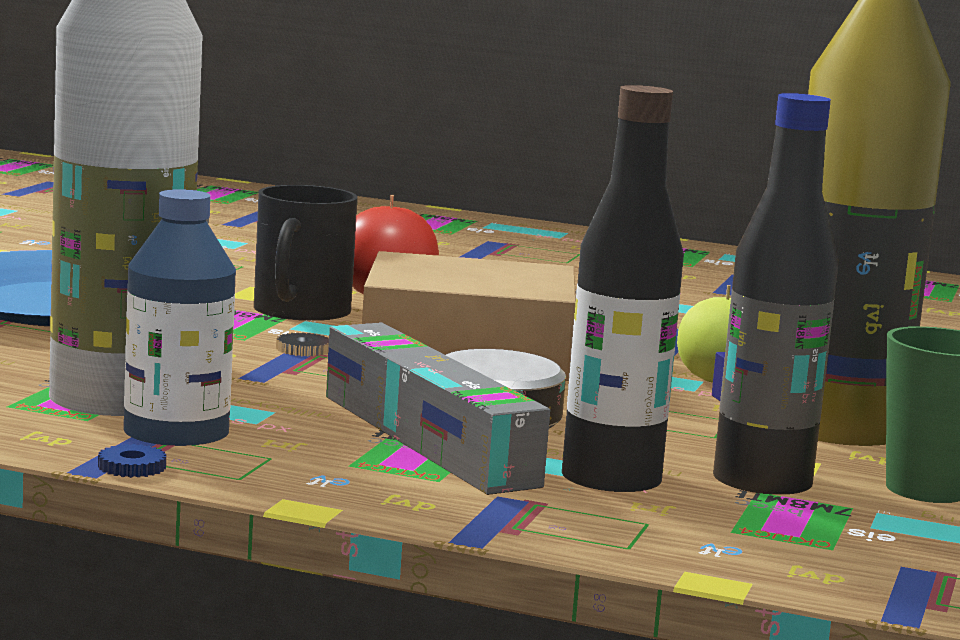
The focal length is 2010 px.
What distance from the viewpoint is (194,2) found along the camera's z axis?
203.0 cm

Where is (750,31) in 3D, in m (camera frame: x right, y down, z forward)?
(0.250, -0.267, 1.861)

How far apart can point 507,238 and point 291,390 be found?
573 millimetres

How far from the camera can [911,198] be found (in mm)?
1260

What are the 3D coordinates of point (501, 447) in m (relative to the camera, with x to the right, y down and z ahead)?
(0.012, 0.072, 1.142)

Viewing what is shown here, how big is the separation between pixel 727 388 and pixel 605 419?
0.08 meters

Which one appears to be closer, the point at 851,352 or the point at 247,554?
the point at 247,554

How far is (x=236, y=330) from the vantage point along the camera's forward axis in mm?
1466

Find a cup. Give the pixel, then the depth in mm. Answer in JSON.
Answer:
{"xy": [923, 413], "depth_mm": 1175}

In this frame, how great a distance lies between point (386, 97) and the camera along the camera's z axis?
78.21 inches

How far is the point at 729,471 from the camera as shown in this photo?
119.2 cm

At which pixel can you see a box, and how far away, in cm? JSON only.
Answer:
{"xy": [439, 407], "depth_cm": 118.6}

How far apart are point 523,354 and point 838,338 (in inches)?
8.03

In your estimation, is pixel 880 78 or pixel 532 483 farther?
pixel 880 78

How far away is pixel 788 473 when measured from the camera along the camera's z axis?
1.18 m

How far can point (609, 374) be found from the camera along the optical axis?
1.15 m

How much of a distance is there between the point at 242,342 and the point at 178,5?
303 mm

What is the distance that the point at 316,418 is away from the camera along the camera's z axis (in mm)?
1268
